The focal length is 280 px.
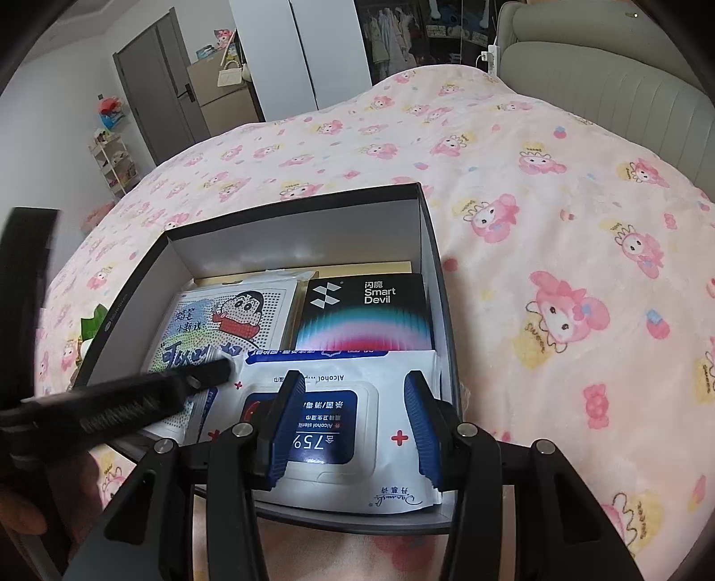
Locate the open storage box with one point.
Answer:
[429, 250]

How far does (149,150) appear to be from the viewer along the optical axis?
6.564 ft

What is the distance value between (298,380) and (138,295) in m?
0.249

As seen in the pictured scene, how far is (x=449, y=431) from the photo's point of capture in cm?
7.7

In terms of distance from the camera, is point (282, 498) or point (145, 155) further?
point (145, 155)

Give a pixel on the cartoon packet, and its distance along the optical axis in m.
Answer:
(224, 326), 0.238 m

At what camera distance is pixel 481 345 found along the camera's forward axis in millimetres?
203

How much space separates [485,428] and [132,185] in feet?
9.860

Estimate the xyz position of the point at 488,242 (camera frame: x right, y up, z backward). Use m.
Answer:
(0.144, 0.067, -0.264)

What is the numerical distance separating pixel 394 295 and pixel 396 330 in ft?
0.111

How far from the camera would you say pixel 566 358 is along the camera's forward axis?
0.157m

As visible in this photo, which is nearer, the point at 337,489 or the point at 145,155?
the point at 337,489

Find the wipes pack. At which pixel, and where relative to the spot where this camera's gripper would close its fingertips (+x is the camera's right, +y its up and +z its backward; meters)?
(340, 416), offset (-0.008, -0.023, -0.012)

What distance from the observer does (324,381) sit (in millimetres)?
160

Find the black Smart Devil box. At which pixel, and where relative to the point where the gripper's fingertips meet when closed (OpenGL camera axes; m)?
[364,313], offset (0.008, 0.030, -0.090)

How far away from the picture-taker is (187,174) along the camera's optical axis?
73.7cm

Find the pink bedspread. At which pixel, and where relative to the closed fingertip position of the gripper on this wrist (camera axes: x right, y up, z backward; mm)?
[559, 224], offset (226, 127, -103)

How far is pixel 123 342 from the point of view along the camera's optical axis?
20.9cm

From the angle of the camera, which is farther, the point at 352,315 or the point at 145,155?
the point at 145,155

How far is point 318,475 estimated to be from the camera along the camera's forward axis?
0.394ft

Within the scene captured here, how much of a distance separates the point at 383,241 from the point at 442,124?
433 mm

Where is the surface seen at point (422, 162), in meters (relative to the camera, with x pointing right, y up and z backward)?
(0.124, 0.255, -0.435)
